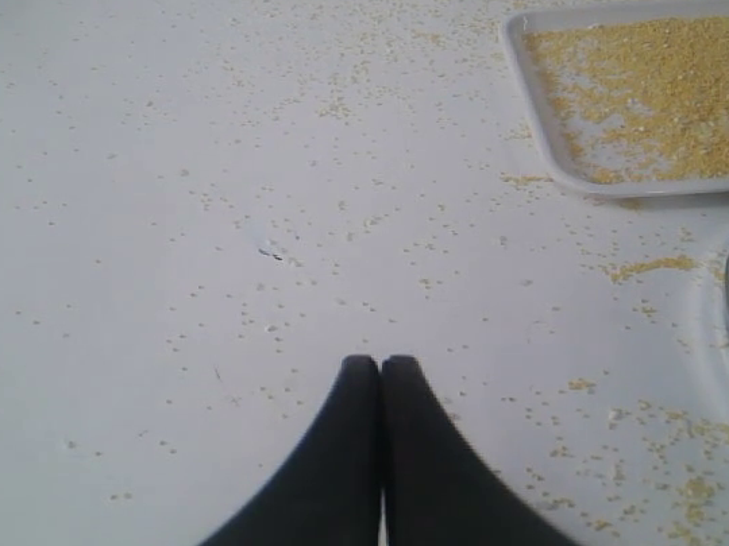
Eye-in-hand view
- Is pixel [485, 185] less than 780 millimetres out from the lens?
1. Yes
2. No
- 1. Yes
- Could you estimate how far pixel [4, 442] is from the camera?
1. 459 millimetres
2. 267 millimetres
- 2. 267 millimetres
- Please determine whether pixel [412, 527] is closer to the camera than pixel [235, 105].
1. No
2. Yes
- 2. Yes
- In terms of distance from the camera, does pixel [278, 107] exceed pixel [228, 490]?
1. No
2. Yes
- 2. Yes
